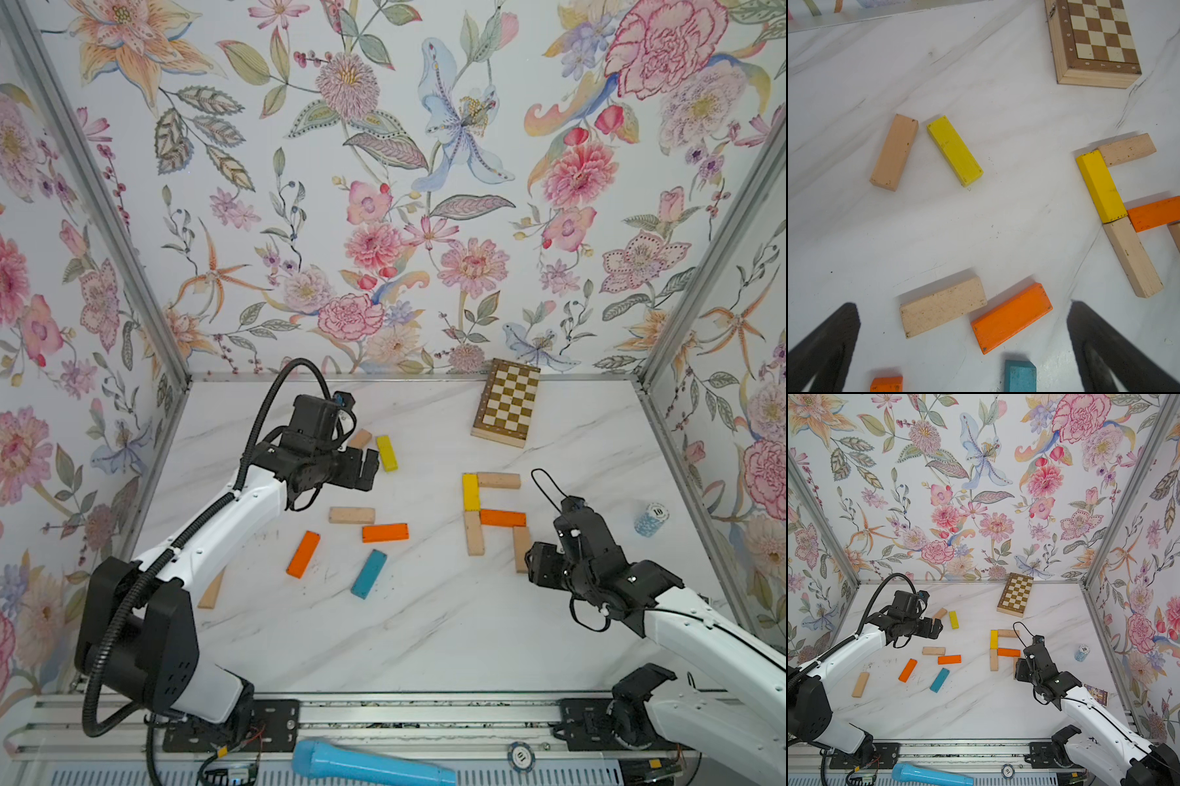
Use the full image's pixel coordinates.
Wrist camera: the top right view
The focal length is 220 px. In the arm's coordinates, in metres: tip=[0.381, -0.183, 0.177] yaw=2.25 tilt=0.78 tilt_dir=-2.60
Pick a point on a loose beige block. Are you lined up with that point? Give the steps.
Loose beige block: at (942, 307)
Going straight down, the gripper lands at: (946, 284)
Gap right in the picture: about -0.005 m
Gap up in the picture: about -0.020 m
Picture right, in the arm's axes = (cos(yaw), sin(yaw)) = (cos(2.25), sin(2.25)) = (-0.628, 0.778)
Picture up, in the arm's axes = (-sin(yaw), cos(yaw)) = (-0.778, -0.628)
Move = gap right * picture right + gap up * picture up = -0.005 * (-0.628, 0.778) + (-0.020) * (-0.778, -0.628) = (0.019, 0.009) m
New position = tip + move = (0.381, -0.183) + (0.019, 0.009) = (0.400, -0.174) m
Length of the move = sqrt(0.019^2 + 0.009^2) = 0.021 m
Lined up (within 0.02 m)? 0.021 >= 0.02, so no
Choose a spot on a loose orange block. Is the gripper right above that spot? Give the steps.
Loose orange block: at (1012, 317)
Going straight down, the gripper lands at: (946, 284)
Gap right in the picture: about 0.070 m
Gap up in the picture: about -0.031 m
Picture right, in the arm's axes = (cos(yaw), sin(yaw)) = (cos(2.25), sin(2.25)) = (-0.628, 0.778)
Picture up, in the arm's axes = (-sin(yaw), cos(yaw)) = (-0.778, -0.628)
Move = gap right * picture right + gap up * picture up = 0.070 * (-0.628, 0.778) + (-0.031) * (-0.778, -0.628) = (-0.020, 0.074) m
New position = tip + move = (0.381, -0.183) + (-0.020, 0.074) = (0.361, -0.109) m
Length of the move = sqrt((-0.020)^2 + 0.074^2) = 0.077 m
Lined up (within 0.02 m)? 0.077 >= 0.02, so no
